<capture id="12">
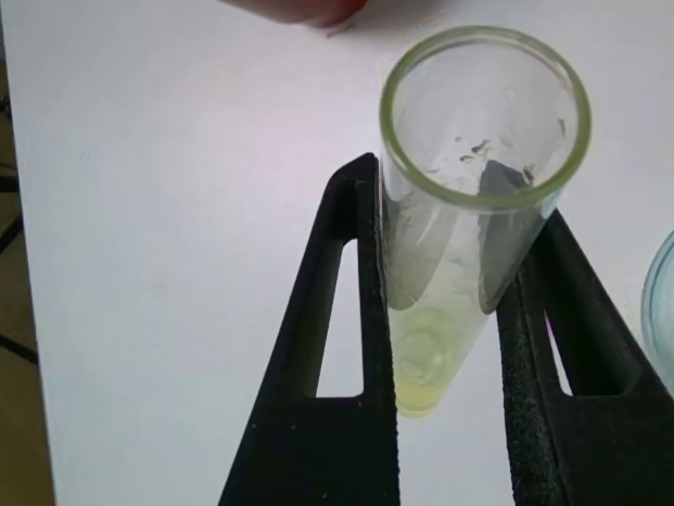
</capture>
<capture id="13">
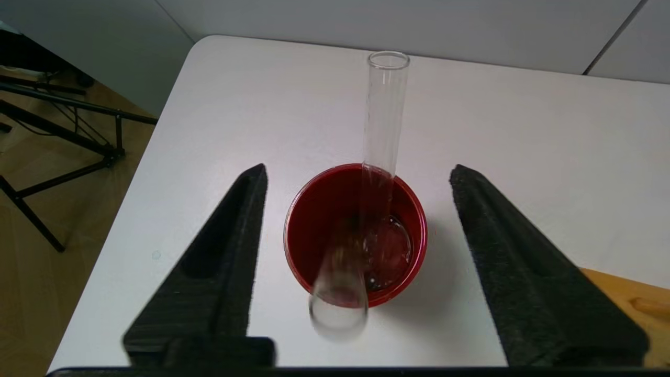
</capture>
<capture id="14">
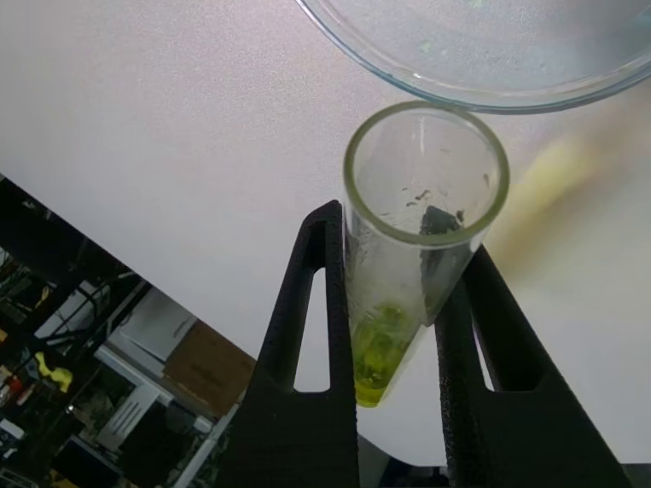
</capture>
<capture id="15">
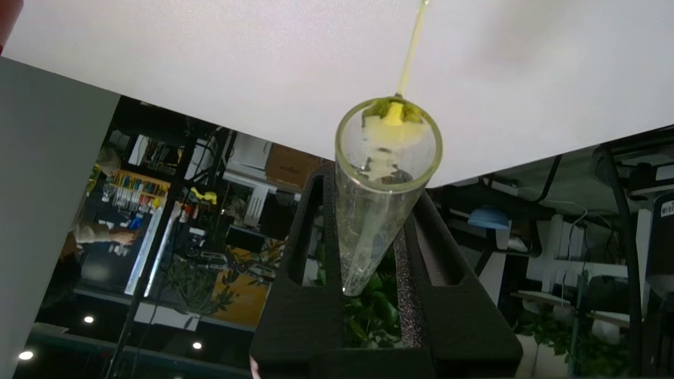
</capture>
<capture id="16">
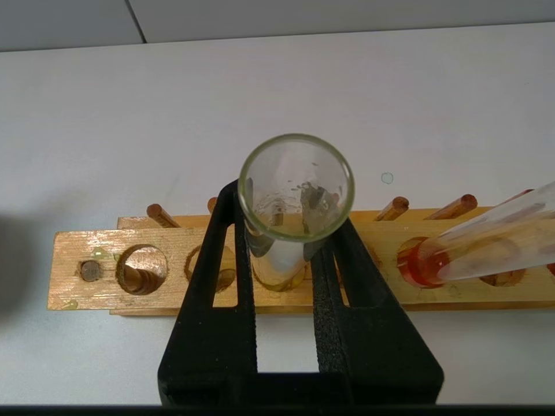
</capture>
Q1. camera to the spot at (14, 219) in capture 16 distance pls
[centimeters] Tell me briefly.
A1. Close to 25.6 centimetres.

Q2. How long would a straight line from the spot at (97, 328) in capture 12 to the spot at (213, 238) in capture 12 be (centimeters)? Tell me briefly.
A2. It comes to 10.9 centimetres.

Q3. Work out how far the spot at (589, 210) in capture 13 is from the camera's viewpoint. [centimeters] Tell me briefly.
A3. Its depth is about 25.0 centimetres.

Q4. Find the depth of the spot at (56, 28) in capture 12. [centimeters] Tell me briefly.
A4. 45.9 centimetres or so.

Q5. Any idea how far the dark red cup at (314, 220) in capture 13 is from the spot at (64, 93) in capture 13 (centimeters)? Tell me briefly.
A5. Close to 183.1 centimetres.

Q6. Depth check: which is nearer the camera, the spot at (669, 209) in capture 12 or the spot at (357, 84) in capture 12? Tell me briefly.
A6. The spot at (669, 209) in capture 12 is nearer.

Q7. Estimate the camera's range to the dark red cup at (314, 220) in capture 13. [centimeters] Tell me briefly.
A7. Its depth is about 22.9 centimetres.

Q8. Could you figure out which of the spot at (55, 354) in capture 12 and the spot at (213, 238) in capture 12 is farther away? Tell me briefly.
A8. The spot at (55, 354) in capture 12 is deeper.

